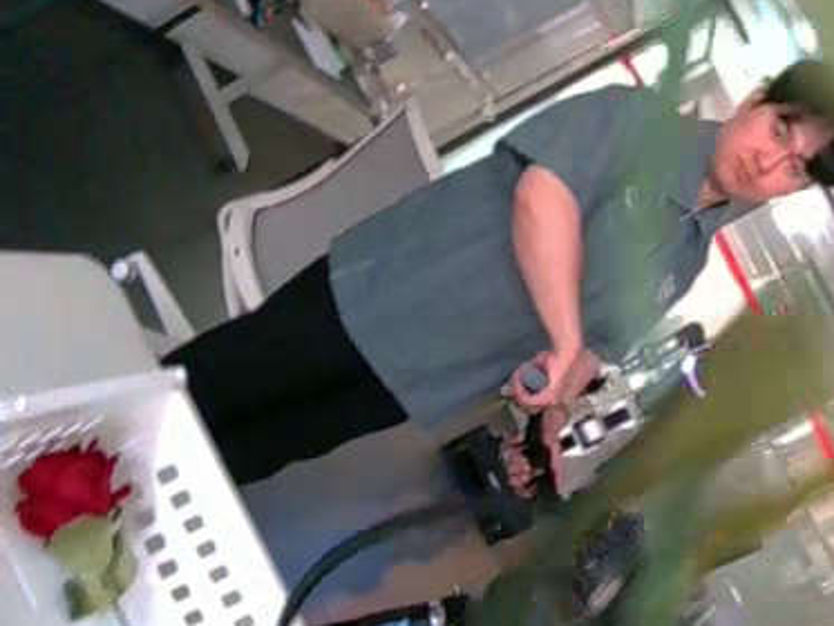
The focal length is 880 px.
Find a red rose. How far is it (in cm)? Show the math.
Location: (65, 486)
Opposite edges: (54, 452), (80, 517)
Size in pixels = √((80 - 54)² + (517 - 452)²) = 70 px
Actual size ≈ 5.7 cm
Depth = focal length · actual size / size in pixels = 880 · 5.7 / 70 = 71.7 cm
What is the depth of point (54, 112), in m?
2.46
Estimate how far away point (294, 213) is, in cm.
221.0
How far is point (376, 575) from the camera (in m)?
3.02
